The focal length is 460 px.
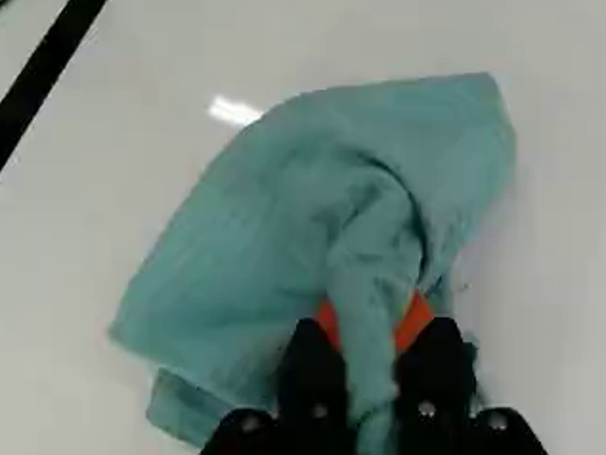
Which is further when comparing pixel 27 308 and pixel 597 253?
pixel 27 308

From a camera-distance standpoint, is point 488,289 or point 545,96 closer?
point 488,289

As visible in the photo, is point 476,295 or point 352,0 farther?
point 352,0

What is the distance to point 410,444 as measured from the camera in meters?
0.12

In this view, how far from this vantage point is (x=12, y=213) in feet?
0.83

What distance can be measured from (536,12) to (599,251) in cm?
14.3

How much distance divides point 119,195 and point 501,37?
0.734 feet

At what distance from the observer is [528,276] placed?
206 mm

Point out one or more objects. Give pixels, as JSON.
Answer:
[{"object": "green towel", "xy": [291, 215]}]

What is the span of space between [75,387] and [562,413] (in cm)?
21.9

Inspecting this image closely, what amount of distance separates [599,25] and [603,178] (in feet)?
0.31

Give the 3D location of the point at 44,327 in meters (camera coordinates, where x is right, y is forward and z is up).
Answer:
(-0.120, 0.234, -0.047)

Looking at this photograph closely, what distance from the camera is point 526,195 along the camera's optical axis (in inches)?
8.58

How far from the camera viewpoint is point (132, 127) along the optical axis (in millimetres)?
260

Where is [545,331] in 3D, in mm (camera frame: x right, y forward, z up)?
(112, 198, -49)

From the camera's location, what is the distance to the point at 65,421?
0.22 metres

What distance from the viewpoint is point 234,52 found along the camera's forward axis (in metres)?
0.27

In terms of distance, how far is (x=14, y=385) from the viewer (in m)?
0.23
